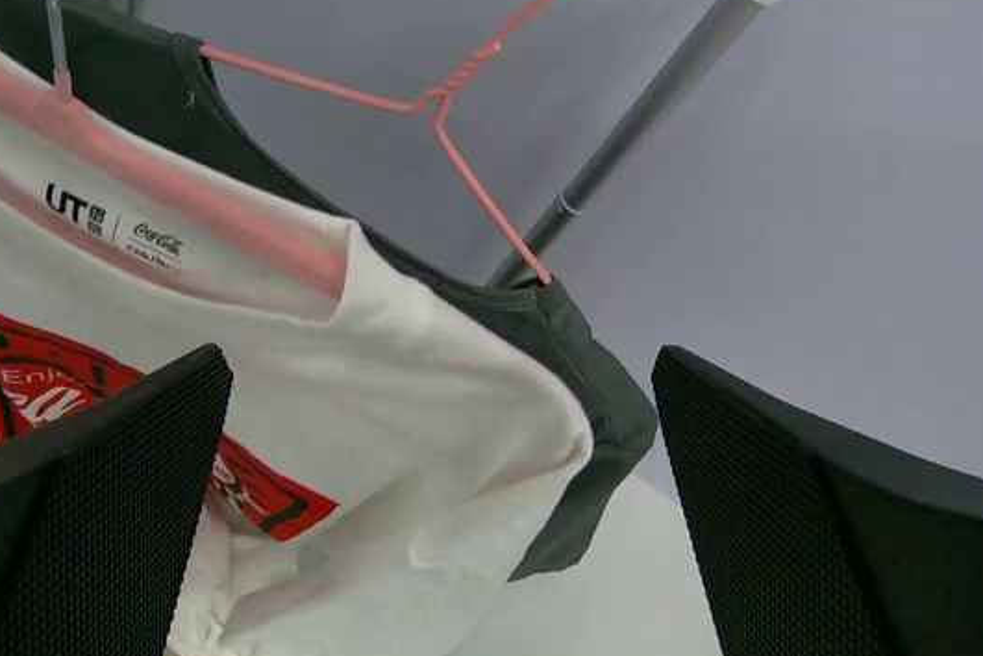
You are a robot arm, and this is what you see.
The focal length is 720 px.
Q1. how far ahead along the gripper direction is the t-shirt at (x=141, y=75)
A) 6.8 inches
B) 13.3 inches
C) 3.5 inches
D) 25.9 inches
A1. A) 6.8 inches

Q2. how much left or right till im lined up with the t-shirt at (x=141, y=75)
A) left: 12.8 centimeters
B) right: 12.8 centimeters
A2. A) left: 12.8 centimeters

